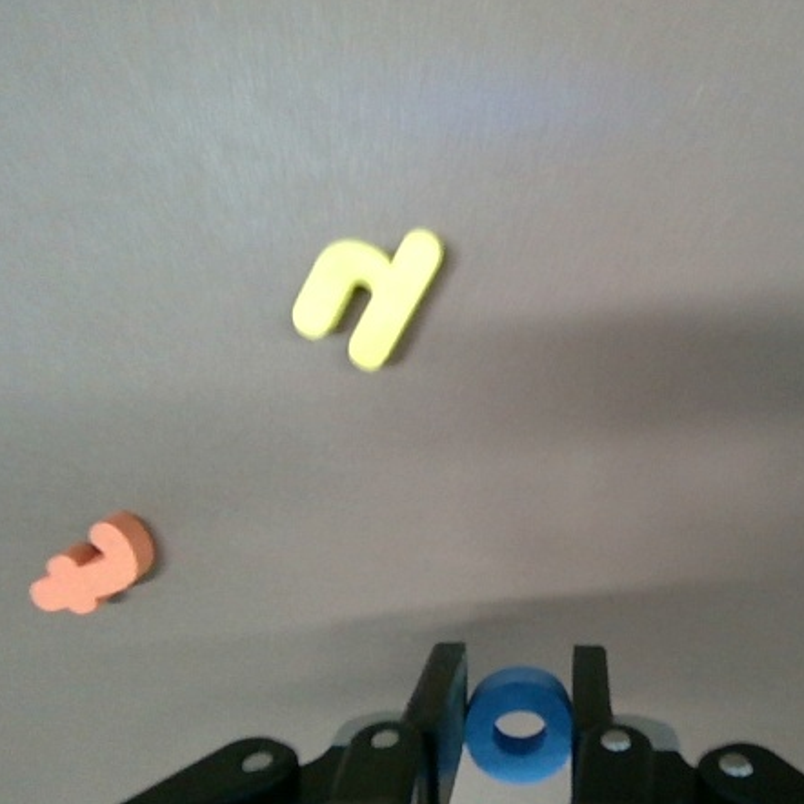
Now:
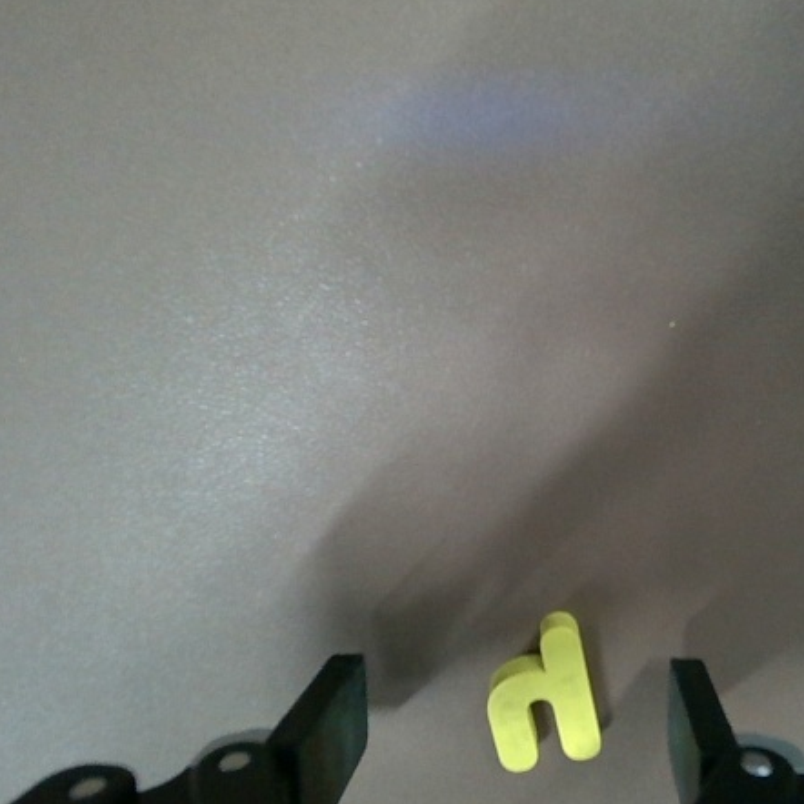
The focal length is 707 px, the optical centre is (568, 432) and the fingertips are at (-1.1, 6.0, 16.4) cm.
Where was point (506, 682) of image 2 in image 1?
[352, 245]
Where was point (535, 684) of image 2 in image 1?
[372, 270]
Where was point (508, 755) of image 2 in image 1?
[302, 312]
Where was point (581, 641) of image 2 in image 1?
[438, 263]
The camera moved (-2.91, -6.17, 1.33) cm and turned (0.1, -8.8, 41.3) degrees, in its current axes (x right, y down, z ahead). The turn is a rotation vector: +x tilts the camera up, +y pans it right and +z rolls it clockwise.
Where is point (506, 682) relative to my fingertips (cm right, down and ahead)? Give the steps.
In image 1: (352, 245)
Lens distortion: small
Corrected for the turn = (352, 245) rotated by (-0.1, 8.8, -41.3) degrees = (393, 399)
Shift in y = 399 - 682 = -283 px
Pixels from centre = 399 - 432 = -33 px
Depth = (focal length * move down - pixels from centre * move ahead) / shift = (707 * (-6.17) - (-33) * 1.33) / (-283) = (-4362.19 - (-43.89)) / (-283) = -4318.3 / (-283) = 15.3 cm
Right of the camera = (x - centre x) * depth / focal length = (506 - 568) * 15.3 / 707 = -1.3 cm
Down from the camera = (y - centre y) * depth / focal length = (682 - 432) * 15.3 / 707 = 5.4 cm
Offset = (right, down, depth) - fingertips = (-1.3, 5.4, 15.3) - (-1.1, 6.0, 16.4) = (-0.2, -0.6, -1.1) cm
Is that point where the fingertips would close? yes
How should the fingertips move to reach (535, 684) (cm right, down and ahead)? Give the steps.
In image 1: (372, 270)
Lens distortion: small
Corrected for the turn = (372, 270) rotated by (-0.1, 8.8, -41.3) degrees = (422, 404)
Shift in y = 404 - 684 = -280 px
Pixels from centre = 404 - 432 = -28 px
Depth = (focal length * move down - pixels from centre * move ahead) / shift = (707 * (-6.17) - (-28) * 1.33) / (-280) = (-4362.19 - (-37.24)) / (-280) = -4324.95 / (-280) = 15.4 cm
Right of the camera = (x - centre x) * depth / focal length = (535 - 568) * 15.4 / 707 = -0.7 cm
Down from the camera = (y - centre y) * depth / focal length = (684 - 432) * 15.4 / 707 = 5.5 cm
Offset = (right, down, depth) - fingertips = (-0.7, 5.5, 15.4) - (-1.1, 6.0, 16.4) = (0.4, -0.5, -1.0) cm
Is that point where the fingertips would close? yes
